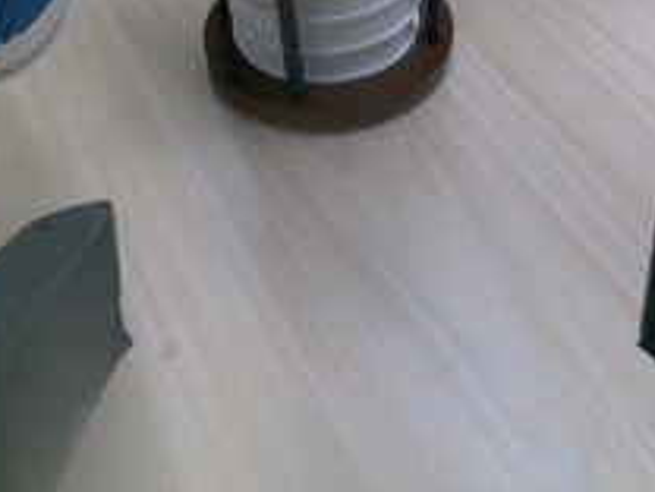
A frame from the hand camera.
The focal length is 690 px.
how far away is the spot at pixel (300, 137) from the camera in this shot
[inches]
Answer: 10.7
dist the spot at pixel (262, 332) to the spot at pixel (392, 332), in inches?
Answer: 1.7
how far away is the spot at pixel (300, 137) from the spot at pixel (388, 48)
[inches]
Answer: 1.9
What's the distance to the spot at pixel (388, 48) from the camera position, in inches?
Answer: 10.4
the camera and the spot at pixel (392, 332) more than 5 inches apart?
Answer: Yes.
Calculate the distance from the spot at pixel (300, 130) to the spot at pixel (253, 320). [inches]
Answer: 3.3
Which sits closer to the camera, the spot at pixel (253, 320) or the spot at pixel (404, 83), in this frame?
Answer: spot at pixel (253, 320)
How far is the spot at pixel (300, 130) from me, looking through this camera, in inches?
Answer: 10.8
